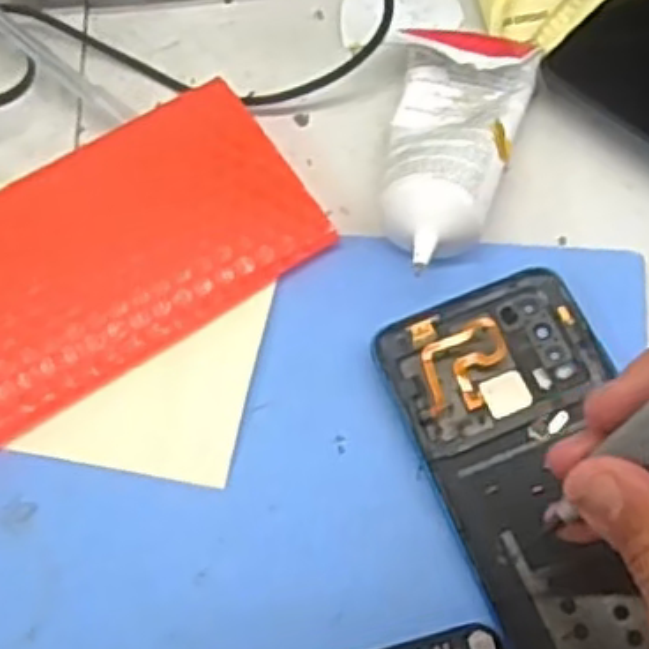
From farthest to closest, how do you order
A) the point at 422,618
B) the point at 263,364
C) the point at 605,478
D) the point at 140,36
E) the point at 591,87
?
the point at 140,36, the point at 591,87, the point at 263,364, the point at 422,618, the point at 605,478

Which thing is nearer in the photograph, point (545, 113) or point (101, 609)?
point (101, 609)

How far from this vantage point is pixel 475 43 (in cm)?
43.1

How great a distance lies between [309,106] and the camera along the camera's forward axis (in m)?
0.443

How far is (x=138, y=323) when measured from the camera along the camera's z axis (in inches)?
15.05

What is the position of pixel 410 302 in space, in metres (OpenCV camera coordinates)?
(0.032, -0.008, 0.386)

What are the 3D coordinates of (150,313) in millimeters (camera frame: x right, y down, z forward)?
(-63, -4, 383)

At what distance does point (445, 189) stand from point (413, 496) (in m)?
0.109

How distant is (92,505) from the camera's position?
0.366 metres

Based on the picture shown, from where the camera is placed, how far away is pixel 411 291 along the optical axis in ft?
1.274

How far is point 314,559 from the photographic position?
0.352 meters

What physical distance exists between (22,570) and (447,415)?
0.153 m

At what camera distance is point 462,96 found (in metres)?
0.425

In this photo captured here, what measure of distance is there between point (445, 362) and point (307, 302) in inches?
2.20

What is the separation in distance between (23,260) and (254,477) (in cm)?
12.1

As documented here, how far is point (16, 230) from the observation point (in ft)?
1.312

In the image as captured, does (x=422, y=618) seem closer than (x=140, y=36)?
Yes

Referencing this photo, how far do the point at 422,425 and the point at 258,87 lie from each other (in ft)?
0.572

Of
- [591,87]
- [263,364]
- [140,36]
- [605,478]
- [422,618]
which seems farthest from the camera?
[140,36]

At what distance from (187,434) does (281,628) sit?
0.245 ft

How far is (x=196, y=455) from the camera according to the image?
0.369 meters

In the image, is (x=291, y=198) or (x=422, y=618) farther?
(x=291, y=198)

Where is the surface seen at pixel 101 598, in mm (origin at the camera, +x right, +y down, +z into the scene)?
(-73, 90, 351)
